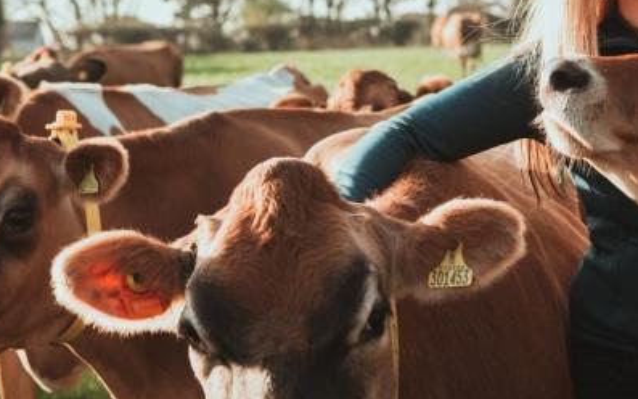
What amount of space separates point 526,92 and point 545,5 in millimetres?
277

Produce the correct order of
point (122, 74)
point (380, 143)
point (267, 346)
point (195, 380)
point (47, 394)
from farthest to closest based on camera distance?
point (122, 74), point (47, 394), point (195, 380), point (380, 143), point (267, 346)

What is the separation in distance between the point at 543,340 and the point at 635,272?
0.40m

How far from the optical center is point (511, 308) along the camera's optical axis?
3142 mm

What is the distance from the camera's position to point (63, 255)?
274 centimetres

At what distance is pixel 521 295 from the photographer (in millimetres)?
3211

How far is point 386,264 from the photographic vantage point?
2593mm

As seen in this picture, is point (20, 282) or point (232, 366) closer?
point (232, 366)

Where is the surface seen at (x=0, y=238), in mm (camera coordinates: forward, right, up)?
(4083, -1109, -135)

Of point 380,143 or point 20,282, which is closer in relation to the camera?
point 380,143

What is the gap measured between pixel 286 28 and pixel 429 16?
7953 mm

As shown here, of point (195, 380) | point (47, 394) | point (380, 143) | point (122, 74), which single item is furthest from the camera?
point (122, 74)

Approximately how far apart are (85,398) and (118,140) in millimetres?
2587

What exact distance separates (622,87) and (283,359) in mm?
1025

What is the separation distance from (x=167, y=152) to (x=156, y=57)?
615 inches

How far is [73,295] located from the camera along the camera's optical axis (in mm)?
2775

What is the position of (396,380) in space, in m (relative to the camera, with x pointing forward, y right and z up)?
(2.58, 0.17, -0.40)

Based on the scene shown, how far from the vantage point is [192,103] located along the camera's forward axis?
8.29 metres

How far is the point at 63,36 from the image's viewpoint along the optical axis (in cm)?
5122

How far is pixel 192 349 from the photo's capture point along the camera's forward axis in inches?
101

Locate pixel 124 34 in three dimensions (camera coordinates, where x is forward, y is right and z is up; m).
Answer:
(52.23, -8.79, 7.47)

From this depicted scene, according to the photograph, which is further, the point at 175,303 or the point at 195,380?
the point at 195,380

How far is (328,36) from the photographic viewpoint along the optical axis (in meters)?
56.5
